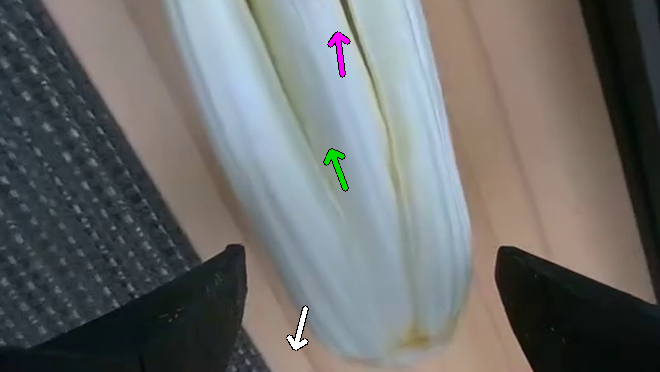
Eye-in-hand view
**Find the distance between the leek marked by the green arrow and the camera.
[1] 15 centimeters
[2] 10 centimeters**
2

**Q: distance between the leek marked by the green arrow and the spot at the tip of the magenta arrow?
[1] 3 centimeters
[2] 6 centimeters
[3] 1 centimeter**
1

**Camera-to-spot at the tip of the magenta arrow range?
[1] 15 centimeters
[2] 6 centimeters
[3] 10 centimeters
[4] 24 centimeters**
3

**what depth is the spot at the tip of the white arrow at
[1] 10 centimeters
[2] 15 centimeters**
2

